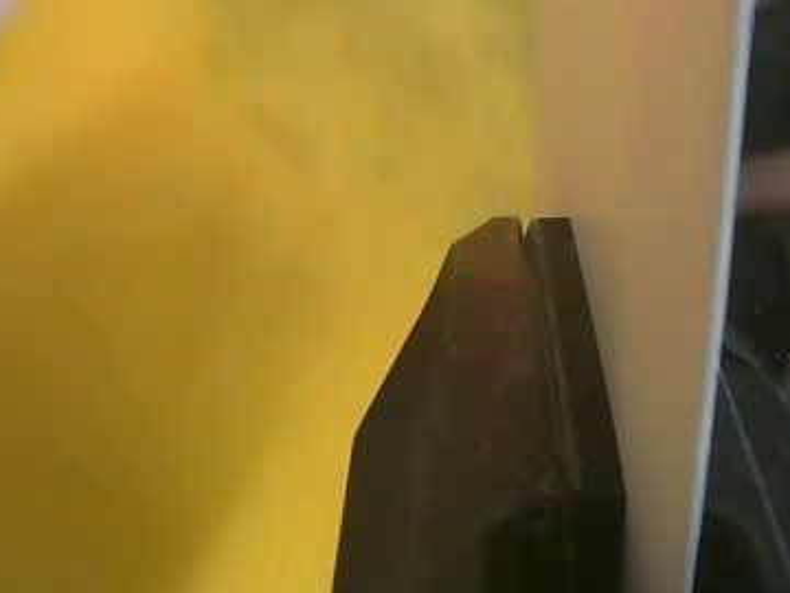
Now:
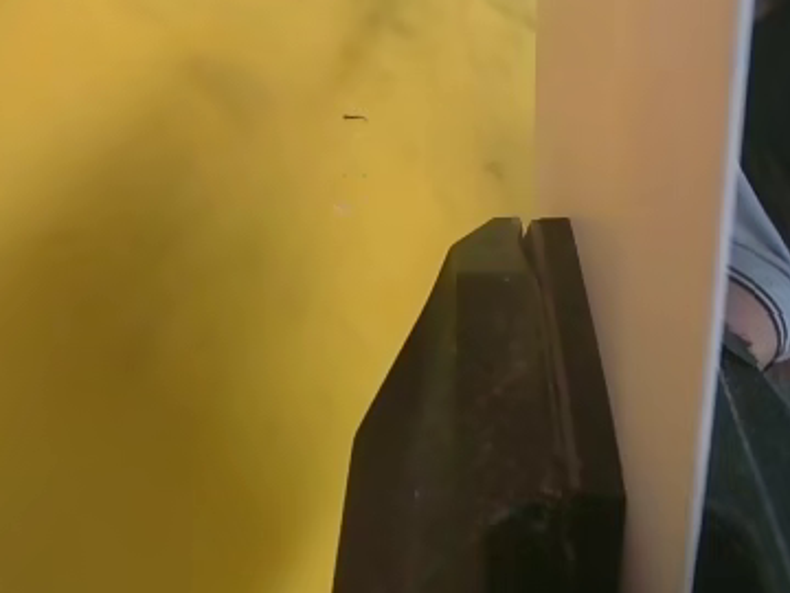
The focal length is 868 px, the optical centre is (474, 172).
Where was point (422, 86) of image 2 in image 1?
[446, 154]
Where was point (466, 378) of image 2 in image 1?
on the gripper
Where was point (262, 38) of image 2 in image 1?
[313, 105]
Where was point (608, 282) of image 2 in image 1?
on the gripper
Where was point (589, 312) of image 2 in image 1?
on the gripper
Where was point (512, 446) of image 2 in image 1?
on the gripper
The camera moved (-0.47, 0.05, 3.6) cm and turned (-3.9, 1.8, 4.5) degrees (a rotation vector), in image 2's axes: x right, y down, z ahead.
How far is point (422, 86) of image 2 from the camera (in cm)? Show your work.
Same point in image 1: (446, 154)
Lens distortion: small
Corrected for the turn = (446, 154) rotated by (3.9, -1.8, -4.5) degrees = (415, 98)
Disparity in y = 98 - 86 = 12 px
Pixels from centre = 98 - 172 = -74 px
Depth = (focal length · move down - pixels from centre · move ahead) / disparity = (868 · 0.05 - (-74) · 3.6) / 12 = (43.4 - (-266.4)) / 12 = 309.8 / 12 = 25.8 cm
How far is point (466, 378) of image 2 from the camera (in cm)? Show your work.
Same point in image 1: it moves with the camera, so can't triangulate
Depth by eye ≈ 6.5 cm
